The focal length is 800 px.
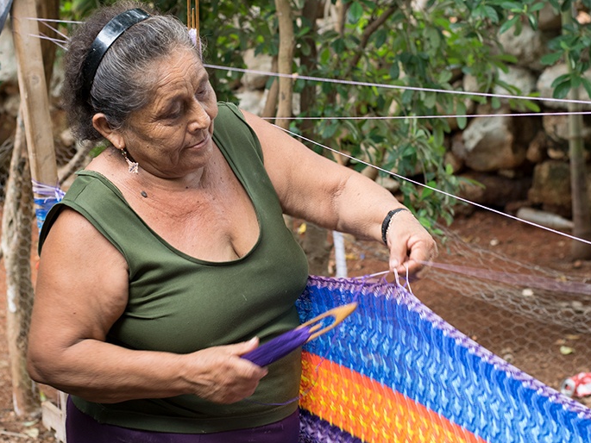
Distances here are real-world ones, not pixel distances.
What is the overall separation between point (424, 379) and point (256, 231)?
1.72ft

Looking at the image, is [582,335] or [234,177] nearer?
[234,177]

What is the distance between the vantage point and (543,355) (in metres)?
4.73

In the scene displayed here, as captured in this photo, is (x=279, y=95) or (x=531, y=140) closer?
(x=279, y=95)

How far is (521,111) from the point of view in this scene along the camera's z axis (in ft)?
22.4

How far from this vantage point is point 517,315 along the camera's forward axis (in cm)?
515

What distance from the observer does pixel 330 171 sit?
206cm

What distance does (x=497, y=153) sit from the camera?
7025 millimetres

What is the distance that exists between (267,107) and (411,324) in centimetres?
210

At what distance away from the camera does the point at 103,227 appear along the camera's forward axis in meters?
1.66

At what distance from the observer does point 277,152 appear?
6.70 ft

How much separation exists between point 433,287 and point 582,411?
4.18 meters

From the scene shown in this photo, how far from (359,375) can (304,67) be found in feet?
6.02

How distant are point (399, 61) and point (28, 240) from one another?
2.00 m

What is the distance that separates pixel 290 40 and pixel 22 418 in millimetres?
2346

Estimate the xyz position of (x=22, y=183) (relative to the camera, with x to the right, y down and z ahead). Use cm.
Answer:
(-128, -18, 375)

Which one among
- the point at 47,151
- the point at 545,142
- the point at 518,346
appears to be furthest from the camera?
the point at 545,142

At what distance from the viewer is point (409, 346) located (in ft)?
6.24

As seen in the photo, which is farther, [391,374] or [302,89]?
[302,89]

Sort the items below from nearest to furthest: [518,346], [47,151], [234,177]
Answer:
[234,177], [47,151], [518,346]

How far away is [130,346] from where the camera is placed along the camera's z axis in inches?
68.3

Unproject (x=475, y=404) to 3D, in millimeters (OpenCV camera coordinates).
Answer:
(385, 391, 1702)

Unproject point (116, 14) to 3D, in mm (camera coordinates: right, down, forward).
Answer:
(-397, -462, 1777)
